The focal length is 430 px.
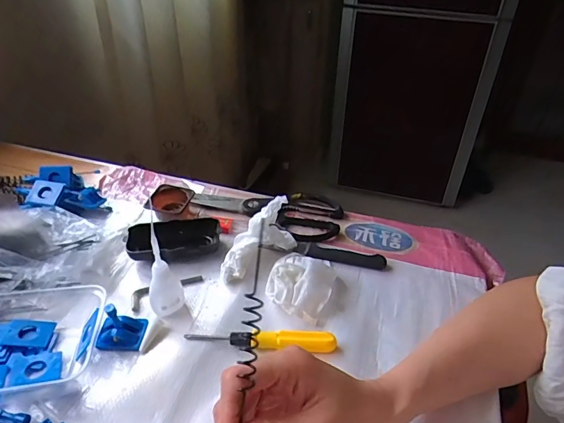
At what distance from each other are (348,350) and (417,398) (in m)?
0.11

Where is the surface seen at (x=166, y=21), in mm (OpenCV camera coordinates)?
(-315, -517, 1158)

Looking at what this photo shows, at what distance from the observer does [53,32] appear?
3.231 ft

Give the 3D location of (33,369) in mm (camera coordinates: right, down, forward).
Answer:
(-225, 143, 386)

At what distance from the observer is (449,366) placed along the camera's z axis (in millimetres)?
338

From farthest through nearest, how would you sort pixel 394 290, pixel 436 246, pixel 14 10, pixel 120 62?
pixel 120 62 > pixel 14 10 > pixel 436 246 > pixel 394 290

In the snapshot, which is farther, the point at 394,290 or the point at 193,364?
the point at 394,290

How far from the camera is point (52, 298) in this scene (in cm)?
44.4

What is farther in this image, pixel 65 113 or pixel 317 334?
pixel 65 113

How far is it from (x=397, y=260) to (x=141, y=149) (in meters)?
0.95

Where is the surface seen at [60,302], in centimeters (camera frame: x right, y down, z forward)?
(-23.1, 9.5, 44.5)

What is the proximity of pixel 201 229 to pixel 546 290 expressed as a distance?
14.67 inches

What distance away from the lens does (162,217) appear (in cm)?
55.3

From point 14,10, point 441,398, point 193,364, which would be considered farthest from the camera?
point 14,10

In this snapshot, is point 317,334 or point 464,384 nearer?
point 464,384

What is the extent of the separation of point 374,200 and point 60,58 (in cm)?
142.0

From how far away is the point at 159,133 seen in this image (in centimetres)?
122.7

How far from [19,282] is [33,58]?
0.81 metres

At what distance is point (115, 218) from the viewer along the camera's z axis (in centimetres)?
56.4

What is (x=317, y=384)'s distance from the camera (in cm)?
27.6

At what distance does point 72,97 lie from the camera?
43.53 inches

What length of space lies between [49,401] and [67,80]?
0.93m

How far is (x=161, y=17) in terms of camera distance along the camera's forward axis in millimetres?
1144
